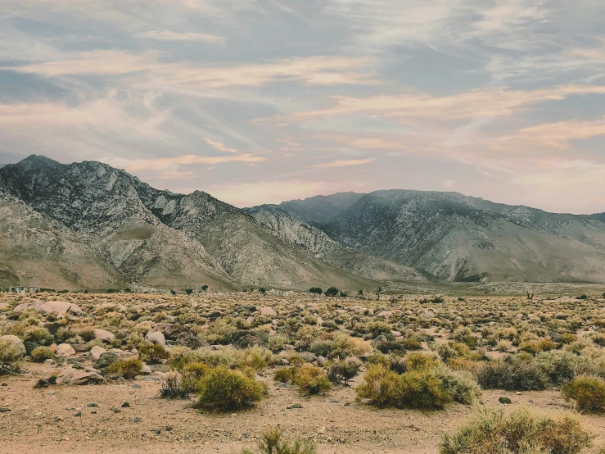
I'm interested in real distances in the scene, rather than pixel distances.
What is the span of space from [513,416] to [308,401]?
5.63 meters

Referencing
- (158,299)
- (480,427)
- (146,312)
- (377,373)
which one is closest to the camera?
(480,427)

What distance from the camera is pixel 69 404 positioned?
1014cm

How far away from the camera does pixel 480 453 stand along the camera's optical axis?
6445mm

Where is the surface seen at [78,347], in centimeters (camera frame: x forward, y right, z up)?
(1725, -979, -527)

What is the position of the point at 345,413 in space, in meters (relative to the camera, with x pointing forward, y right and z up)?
(10.12, 1.11, -4.77)

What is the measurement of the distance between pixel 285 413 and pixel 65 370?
741 centimetres

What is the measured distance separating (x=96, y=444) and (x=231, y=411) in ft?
10.5

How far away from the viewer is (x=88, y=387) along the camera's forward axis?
38.3 feet

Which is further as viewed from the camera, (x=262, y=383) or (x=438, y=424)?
(x=262, y=383)

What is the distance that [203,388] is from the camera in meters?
10.3

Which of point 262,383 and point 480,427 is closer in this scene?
point 480,427

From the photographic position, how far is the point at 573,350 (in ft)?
58.2

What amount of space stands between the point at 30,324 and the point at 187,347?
999 centimetres

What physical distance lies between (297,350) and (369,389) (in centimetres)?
815

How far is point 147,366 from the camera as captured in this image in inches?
558

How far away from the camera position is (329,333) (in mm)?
22891

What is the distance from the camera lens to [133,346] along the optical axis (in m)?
18.1

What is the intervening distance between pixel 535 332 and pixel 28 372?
86.0 ft

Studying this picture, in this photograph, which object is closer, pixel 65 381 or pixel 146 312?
pixel 65 381

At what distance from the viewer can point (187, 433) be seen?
8.54 metres

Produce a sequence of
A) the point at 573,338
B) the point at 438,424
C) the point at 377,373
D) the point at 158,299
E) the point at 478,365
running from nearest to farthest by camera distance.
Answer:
the point at 438,424 < the point at 377,373 < the point at 478,365 < the point at 573,338 < the point at 158,299

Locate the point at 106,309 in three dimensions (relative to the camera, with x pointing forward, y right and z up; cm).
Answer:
(3306, -1643, -688)
